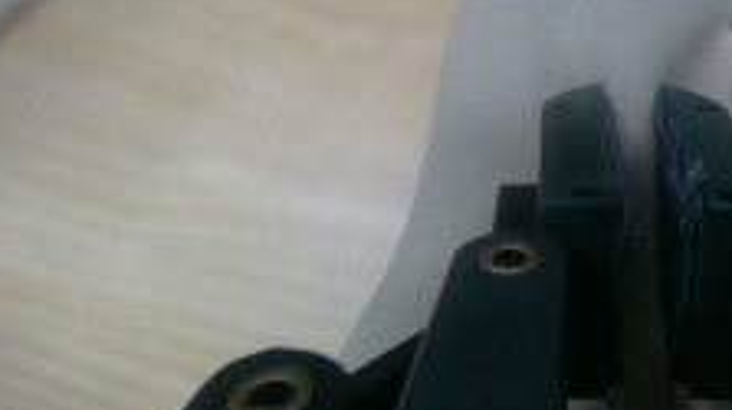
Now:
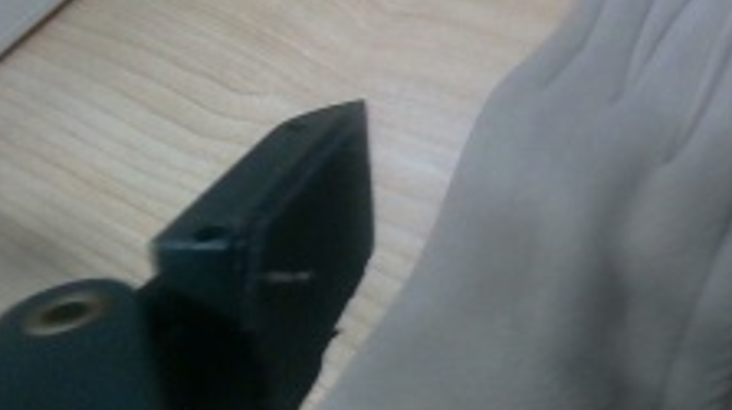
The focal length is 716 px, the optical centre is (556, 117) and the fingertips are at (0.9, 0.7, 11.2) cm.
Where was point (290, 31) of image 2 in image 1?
[219, 86]
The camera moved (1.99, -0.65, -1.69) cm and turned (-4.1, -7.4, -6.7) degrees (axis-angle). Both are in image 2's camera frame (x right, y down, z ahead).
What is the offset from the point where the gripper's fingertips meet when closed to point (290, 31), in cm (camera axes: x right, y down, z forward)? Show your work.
In image 1: (219, 86)
Lens distortion: small
Without the rotation = (219, 86) rotated by (4.1, 7.4, 6.7) degrees = (332, 5)
Disparity in x = 332 - 290 = 42 px
Pixels from centre = 332 - 556 = -224 px
Depth = (focal length * move right - pixels from centre * move ahead) / disparity = (716 * 1.99 - (-224) * (-1.69)) / 42 = (1424.84 - 378.56) / 42 = 1046.28 / 42 = 24.9 cm
Right of the camera = (x - centre x) * depth / focal length = (290 - 556) * 24.9 / 716 = -9.3 cm
Down from the camera = (y - centre y) * depth / focal length = (31 - 117) * 24.9 / 716 = -3.0 cm
From the fingertips = (right, down, depth) - fingertips = (-9.3, -3.0, 24.9) - (0.9, 0.7, 11.2) = (-10.2, -3.7, 13.7) cm
Between the fingers? no
